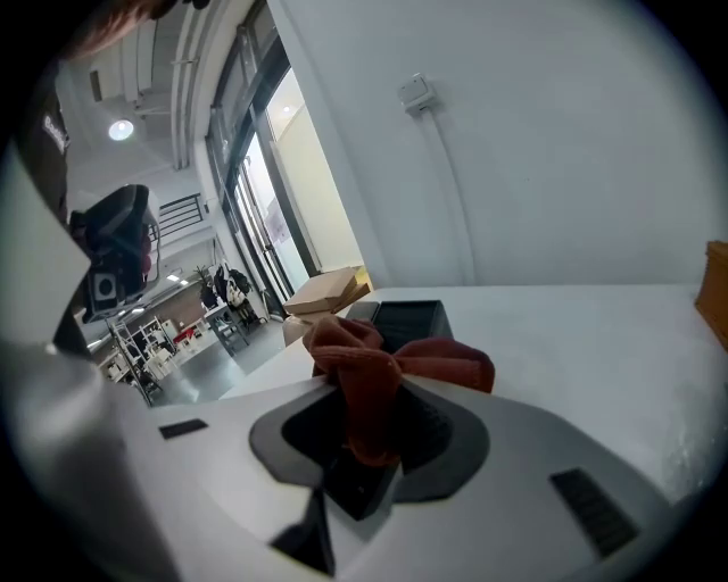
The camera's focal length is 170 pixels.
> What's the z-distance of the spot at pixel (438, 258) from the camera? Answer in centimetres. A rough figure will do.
About 47 cm.
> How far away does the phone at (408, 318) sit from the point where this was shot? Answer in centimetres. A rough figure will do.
Somewhere near 16 cm.
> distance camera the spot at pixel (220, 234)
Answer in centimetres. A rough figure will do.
Maybe 259 cm.
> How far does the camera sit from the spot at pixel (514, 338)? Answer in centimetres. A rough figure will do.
The depth is 19 cm.
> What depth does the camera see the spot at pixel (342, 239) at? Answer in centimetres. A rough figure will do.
115 cm.
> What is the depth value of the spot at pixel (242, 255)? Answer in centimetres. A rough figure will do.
284 cm from the camera.
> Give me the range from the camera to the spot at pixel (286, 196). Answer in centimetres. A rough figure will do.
126 cm or so.
